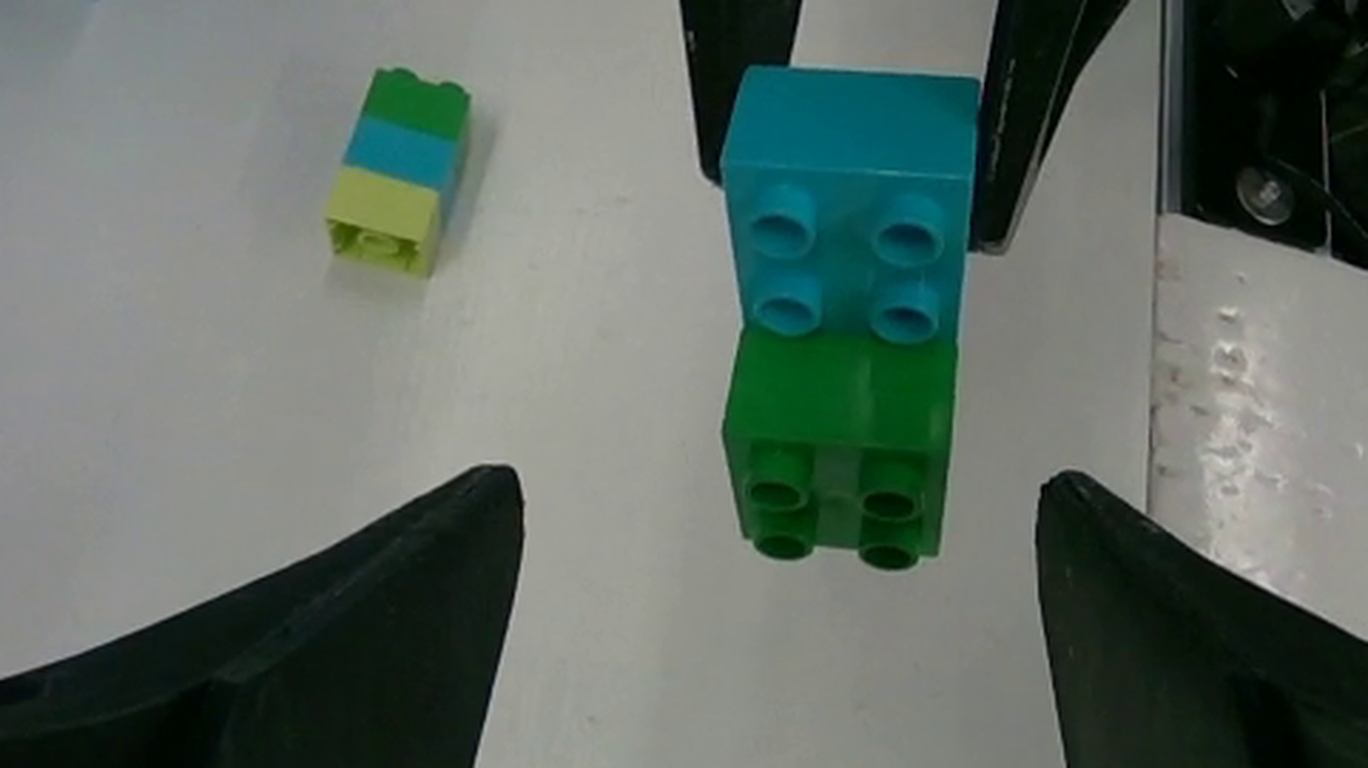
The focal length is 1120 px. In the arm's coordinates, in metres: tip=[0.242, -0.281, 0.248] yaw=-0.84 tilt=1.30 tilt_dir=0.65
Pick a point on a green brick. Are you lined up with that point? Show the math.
Green brick: pixel (837, 433)
Spot straight below the gripper: (768, 495)
Error right in the picture: about 0.007 m
Error up in the picture: about 0.006 m
Picture right, in the arm's axes = (cos(yaw), sin(yaw)) = (cos(-0.84), sin(-0.84)) = (0.667, -0.745)
Picture up, in the arm's axes = (-sin(yaw), cos(yaw)) = (0.745, 0.667)
Move = error right * picture right + error up * picture up = 0.007 * (0.667, -0.745) + 0.006 * (0.745, 0.667) = (0.009, -0.001) m
Goal = tip + move = (0.242, -0.281) + (0.009, -0.001) = (0.251, -0.282) m
Length of the move = sqrt(0.009^2 + (-0.001)^2) = 0.009 m
Lined up (within 0.02 m)? 0.009 < 0.02, so yes
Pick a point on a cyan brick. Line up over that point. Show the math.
Cyan brick: pixel (843, 166)
Spot straight below the gripper: (768, 495)
Error right in the picture: about 0.001 m
Error up in the picture: about 0.033 m
Picture right, in the arm's axes = (cos(yaw), sin(yaw)) = (cos(-0.84), sin(-0.84)) = (0.667, -0.745)
Picture up, in the arm's axes = (-sin(yaw), cos(yaw)) = (0.745, 0.667)
Move = error right * picture right + error up * picture up = 0.001 * (0.667, -0.745) + 0.033 * (0.745, 0.667) = (0.025, 0.021) m
Goal = tip + move = (0.242, -0.281) + (0.025, 0.021) = (0.267, -0.260) m
Length of the move = sqrt(0.025^2 + 0.021^2) = 0.033 m
Already lined up (within 0.02 m)? 0.033 >= 0.02, so no
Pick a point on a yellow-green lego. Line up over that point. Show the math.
Yellow-green lego: pixel (382, 220)
Spot straight below the gripper: (768, 495)
Error right in the picture: about -0.080 m
Error up in the picture: about 0.137 m
Picture right, in the arm's axes = (cos(yaw), sin(yaw)) = (cos(-0.84), sin(-0.84)) = (0.667, -0.745)
Picture up, in the arm's axes = (-sin(yaw), cos(yaw)) = (0.745, 0.667)
Move = error right * picture right + error up * picture up = -0.080 * (0.667, -0.745) + 0.137 * (0.745, 0.667) = (0.049, 0.151) m
Goal = tip + move = (0.242, -0.281) + (0.049, 0.151) = (0.291, -0.130) m
Length of the move = sqrt(0.049^2 + 0.151^2) = 0.159 m
Already lined up (within 0.02 m)? 0.159 >= 0.02, so no
